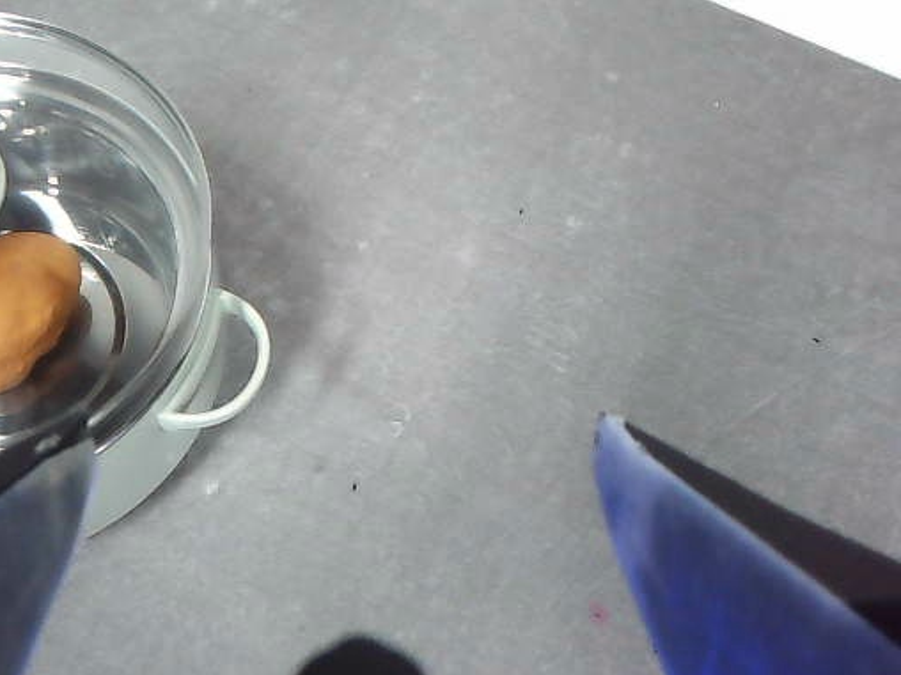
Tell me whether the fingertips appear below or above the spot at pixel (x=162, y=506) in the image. In the image, the fingertips are above the spot at pixel (x=162, y=506).
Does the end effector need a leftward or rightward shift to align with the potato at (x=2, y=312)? Left.
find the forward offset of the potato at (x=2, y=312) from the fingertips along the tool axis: Roughly 0.253 m ahead of the tips.
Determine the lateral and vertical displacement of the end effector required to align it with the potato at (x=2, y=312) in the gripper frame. Move the gripper 0.172 m left and 0.088 m down.
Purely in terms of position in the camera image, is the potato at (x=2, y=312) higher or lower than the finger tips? The potato at (x=2, y=312) is higher in the camera image.
